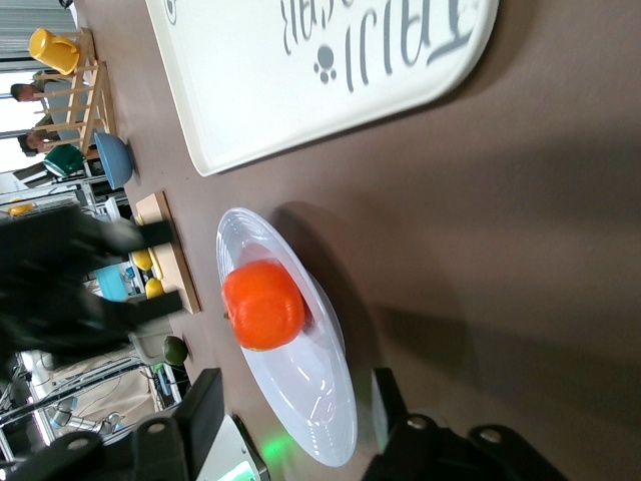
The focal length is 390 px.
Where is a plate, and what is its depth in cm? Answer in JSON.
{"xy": [303, 380], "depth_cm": 35.1}
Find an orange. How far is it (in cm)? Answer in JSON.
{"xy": [261, 296], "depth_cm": 27.6}
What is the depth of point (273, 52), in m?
0.250
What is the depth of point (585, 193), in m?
0.125
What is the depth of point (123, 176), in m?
0.897
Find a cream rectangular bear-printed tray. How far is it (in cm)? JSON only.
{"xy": [270, 75], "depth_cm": 26.1}
